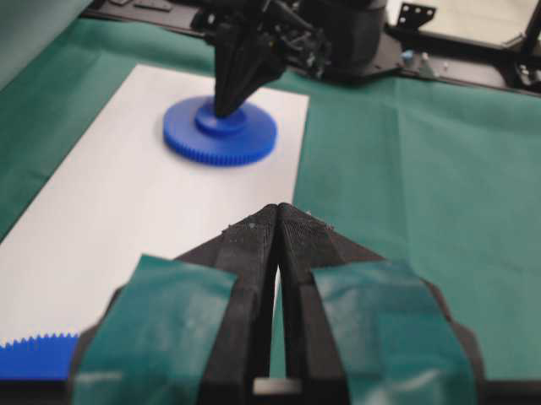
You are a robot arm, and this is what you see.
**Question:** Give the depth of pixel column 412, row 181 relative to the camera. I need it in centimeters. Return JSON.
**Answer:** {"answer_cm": 58.4}

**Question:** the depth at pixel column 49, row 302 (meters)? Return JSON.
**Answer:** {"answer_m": 0.401}

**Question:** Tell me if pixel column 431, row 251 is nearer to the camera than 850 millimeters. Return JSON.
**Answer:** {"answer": true}

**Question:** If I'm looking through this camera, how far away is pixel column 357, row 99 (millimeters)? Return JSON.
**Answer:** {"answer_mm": 712}

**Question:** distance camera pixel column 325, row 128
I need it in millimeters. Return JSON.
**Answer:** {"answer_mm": 644}

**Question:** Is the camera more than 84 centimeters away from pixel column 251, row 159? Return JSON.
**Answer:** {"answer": false}

